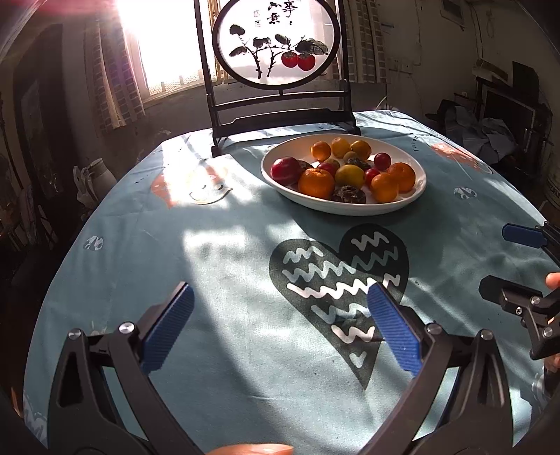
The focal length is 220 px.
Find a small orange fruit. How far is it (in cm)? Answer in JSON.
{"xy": [315, 182], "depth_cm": 25.0}
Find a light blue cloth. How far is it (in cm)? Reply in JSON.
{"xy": [257, 367], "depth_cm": 13.5}
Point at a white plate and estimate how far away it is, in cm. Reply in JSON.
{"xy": [298, 147], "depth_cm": 38.6}
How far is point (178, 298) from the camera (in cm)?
9.1
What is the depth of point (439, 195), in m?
0.262
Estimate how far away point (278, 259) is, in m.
0.220
